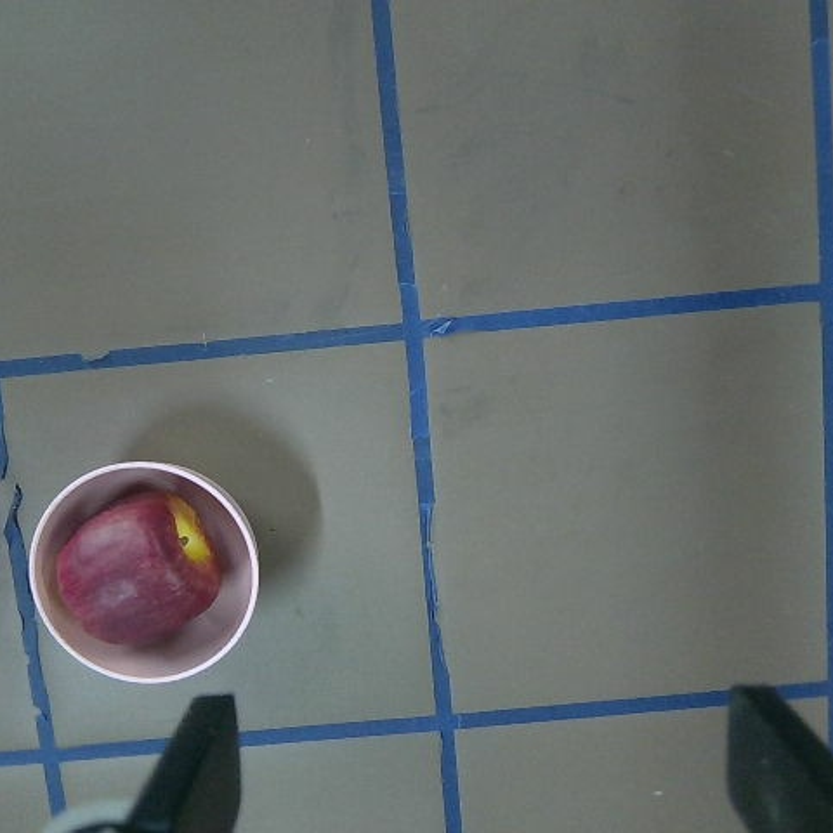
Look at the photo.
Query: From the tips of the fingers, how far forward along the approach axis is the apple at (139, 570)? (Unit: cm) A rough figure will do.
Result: 24 centimeters
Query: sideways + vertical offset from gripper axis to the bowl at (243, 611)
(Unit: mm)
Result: 109 millimeters left / 76 millimeters down
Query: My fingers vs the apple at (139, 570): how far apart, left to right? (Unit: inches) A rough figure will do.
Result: 6 inches left
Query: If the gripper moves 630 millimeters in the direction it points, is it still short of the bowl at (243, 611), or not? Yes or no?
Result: No
